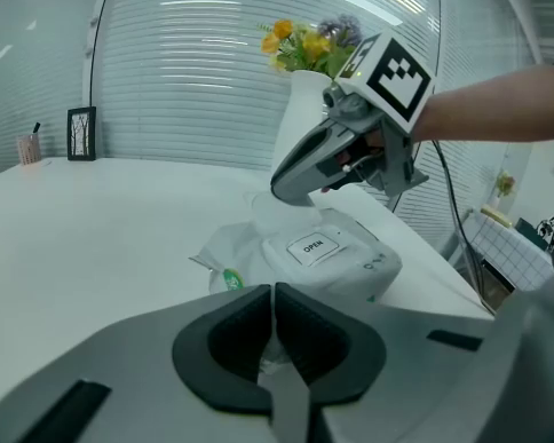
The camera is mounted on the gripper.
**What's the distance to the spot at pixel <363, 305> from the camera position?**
77 mm.

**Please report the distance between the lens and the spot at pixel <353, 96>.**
132 mm.

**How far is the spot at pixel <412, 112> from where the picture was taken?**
111 mm.

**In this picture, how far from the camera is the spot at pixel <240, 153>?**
462 mm.

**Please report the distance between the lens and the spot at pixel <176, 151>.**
426 mm.

